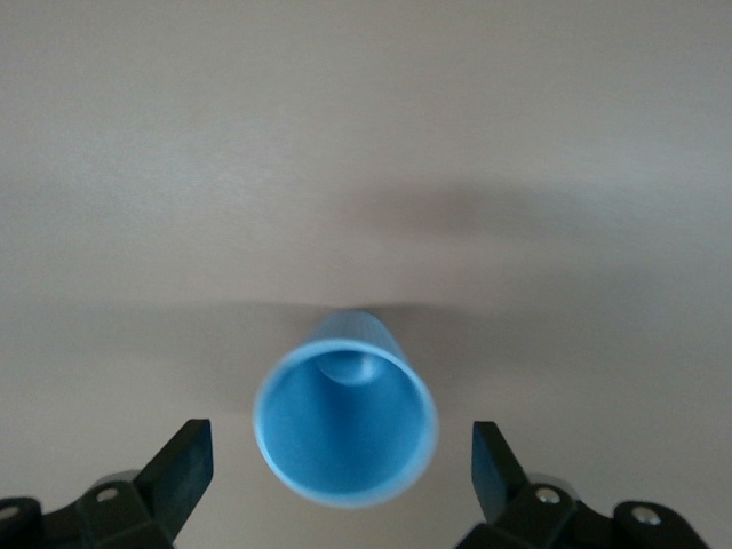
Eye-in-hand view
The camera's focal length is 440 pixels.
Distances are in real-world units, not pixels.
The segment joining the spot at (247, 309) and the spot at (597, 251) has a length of 237 mm.
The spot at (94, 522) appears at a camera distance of 97 mm.
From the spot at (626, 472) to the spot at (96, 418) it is 389 mm.
